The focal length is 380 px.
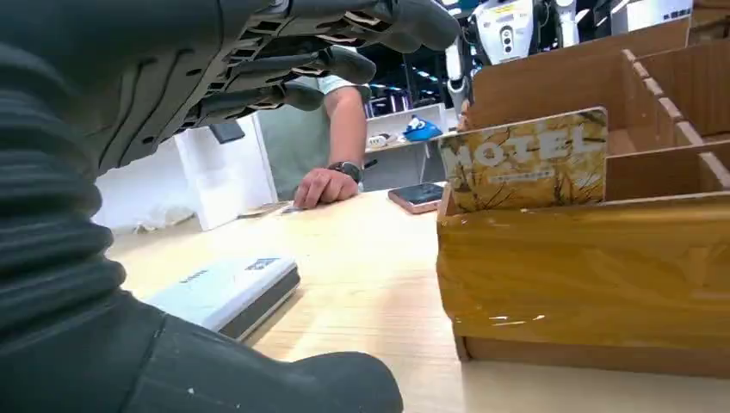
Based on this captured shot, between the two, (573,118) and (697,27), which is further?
(697,27)

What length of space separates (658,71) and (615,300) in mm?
163

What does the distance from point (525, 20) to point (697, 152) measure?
78.16 inches

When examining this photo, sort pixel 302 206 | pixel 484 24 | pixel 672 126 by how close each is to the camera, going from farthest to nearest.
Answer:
pixel 484 24
pixel 302 206
pixel 672 126

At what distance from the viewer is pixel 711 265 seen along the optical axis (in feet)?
0.407

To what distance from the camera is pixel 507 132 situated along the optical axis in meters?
0.128

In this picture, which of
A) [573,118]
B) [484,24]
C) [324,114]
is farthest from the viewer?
[484,24]

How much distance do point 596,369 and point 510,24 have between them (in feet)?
6.670

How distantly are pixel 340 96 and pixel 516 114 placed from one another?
0.624 meters

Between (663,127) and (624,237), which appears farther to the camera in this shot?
(663,127)

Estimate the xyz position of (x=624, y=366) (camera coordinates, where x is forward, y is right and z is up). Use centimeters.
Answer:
(15.0, 10.6, -6.3)

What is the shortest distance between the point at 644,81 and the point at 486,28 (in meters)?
1.932

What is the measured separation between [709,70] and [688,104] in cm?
1.9

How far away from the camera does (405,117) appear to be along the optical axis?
316.0 centimetres

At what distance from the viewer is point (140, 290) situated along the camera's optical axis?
38.0 cm

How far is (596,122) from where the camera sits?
119mm

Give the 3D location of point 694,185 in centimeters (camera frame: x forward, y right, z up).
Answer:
(14.7, 13.1, 1.0)

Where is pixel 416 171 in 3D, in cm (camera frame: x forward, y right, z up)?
(323.0, 45.4, 32.7)

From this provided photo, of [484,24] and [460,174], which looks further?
[484,24]

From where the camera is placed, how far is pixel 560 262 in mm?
142

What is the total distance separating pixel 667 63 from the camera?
0.711ft

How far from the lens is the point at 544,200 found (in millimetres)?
143

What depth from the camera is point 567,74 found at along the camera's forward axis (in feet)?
0.897
